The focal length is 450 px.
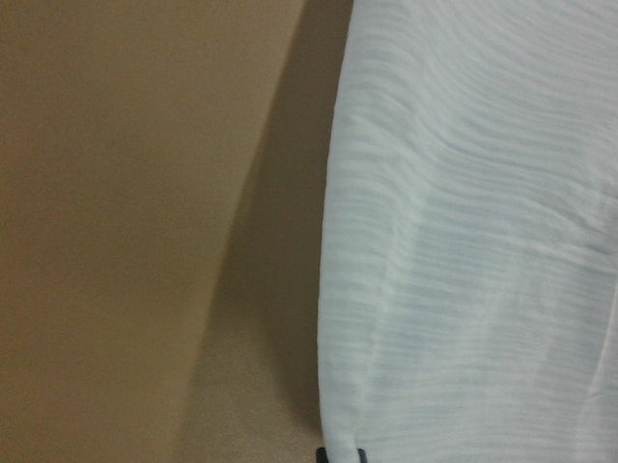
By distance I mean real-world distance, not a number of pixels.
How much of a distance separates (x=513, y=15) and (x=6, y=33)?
0.198 m

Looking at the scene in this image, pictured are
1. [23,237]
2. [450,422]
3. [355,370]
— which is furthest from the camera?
[450,422]

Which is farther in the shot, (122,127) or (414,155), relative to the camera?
(414,155)

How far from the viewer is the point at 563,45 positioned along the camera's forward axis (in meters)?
0.204

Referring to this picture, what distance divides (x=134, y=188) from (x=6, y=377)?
79 millimetres

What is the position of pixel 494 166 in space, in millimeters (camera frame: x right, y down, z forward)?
(82, -30, 198)

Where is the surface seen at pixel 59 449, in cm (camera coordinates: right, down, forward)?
(-8.9, 7.7, 16.0)

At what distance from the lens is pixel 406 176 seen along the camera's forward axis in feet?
0.605

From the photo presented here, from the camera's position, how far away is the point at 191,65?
16.4 cm

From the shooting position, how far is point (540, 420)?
21.2 centimetres

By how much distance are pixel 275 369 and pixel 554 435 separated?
142 millimetres

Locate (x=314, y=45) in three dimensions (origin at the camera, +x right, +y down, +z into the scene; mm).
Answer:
(2, -74, 175)

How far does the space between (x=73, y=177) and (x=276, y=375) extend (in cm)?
10.6

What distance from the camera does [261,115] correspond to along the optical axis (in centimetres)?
17.2

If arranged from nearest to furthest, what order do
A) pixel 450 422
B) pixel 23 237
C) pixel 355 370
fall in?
pixel 23 237 < pixel 355 370 < pixel 450 422

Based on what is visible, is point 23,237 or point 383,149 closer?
point 23,237

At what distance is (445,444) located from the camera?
0.643 feet

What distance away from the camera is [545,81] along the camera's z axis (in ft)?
0.663

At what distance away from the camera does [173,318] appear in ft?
0.553

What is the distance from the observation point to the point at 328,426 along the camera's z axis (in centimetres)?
16.9

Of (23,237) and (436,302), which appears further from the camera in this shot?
(436,302)

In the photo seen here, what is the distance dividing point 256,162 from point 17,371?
0.112 m

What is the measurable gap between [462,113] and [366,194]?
0.057 m
